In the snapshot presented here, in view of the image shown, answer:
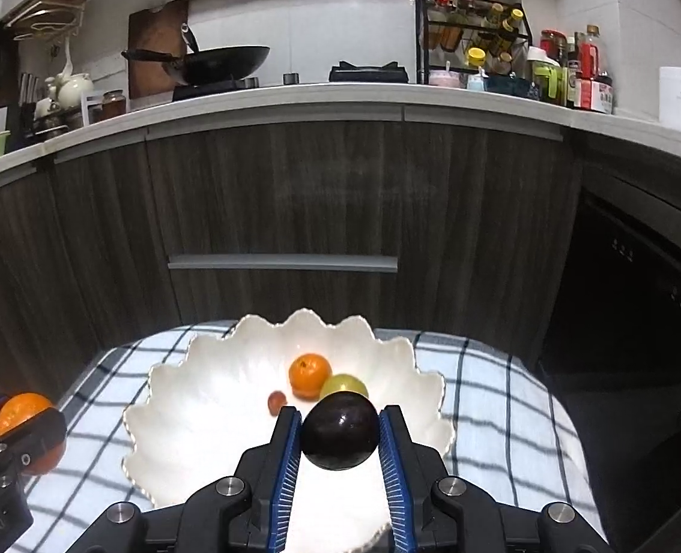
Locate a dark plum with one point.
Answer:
[340, 430]

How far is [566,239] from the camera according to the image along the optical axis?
736mm

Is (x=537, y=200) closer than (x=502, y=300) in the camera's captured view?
Yes

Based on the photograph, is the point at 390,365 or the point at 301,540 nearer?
the point at 301,540

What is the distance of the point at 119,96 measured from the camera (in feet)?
3.753

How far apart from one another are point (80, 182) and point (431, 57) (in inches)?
44.50

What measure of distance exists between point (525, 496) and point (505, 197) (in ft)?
2.128

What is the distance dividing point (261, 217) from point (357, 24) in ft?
2.666

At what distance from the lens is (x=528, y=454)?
0.962 feet

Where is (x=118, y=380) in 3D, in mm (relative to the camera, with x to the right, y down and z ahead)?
(-284, 125, 398)

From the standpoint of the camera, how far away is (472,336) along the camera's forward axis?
0.911 meters

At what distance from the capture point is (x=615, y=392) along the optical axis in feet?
1.685

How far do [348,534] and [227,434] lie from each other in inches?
6.48

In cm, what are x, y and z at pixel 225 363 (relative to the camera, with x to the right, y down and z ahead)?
(-12.6, 9.4, 38.4)

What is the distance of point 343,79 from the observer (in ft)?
2.783

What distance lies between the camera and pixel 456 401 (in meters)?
0.370

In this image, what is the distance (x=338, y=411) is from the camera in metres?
0.112

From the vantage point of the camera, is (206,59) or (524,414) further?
(206,59)
